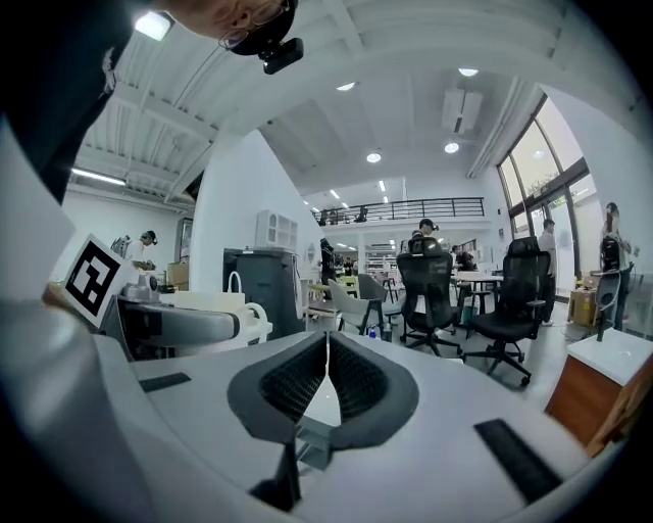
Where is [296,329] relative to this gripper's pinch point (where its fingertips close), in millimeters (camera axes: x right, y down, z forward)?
(-335, 736, 1483)

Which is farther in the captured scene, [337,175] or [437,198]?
[337,175]

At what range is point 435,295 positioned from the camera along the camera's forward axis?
1135 mm

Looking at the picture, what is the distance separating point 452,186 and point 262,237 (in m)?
6.721

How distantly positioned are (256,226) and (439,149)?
6656 millimetres

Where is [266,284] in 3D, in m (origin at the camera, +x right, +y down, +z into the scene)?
(-0.560, 0.248, 1.358)

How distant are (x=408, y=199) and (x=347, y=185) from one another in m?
2.702

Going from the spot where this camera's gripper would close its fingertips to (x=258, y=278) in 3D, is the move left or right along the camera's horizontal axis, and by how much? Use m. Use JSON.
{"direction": "left", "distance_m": 0.641}

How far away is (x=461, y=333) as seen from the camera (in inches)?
60.10

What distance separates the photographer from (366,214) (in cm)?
664.7

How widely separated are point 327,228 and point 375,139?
418.0 cm

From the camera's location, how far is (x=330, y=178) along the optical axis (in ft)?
21.823

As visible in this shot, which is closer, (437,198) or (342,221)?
(437,198)

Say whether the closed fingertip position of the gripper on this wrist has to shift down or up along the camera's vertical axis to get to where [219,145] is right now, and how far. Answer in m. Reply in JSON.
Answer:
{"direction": "up", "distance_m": 1.258}

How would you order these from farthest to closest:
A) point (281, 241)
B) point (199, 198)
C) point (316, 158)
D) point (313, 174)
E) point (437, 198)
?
1. point (313, 174)
2. point (316, 158)
3. point (437, 198)
4. point (281, 241)
5. point (199, 198)

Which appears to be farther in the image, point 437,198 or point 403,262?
point 437,198

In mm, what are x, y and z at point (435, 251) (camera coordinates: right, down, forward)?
(853, -46, 1080)

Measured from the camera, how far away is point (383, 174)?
5.781 metres

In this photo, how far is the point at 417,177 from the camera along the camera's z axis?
5227mm

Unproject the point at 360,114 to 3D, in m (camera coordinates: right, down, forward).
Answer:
(1.054, -4.541, 3.820)

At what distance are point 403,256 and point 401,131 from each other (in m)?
5.434

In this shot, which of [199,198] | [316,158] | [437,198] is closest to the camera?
[199,198]

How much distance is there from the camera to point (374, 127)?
420.5cm

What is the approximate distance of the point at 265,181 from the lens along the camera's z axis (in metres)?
2.966

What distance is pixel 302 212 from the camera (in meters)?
4.242

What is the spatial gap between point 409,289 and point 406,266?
231 millimetres

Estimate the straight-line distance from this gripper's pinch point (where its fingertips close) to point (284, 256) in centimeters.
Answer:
144.7
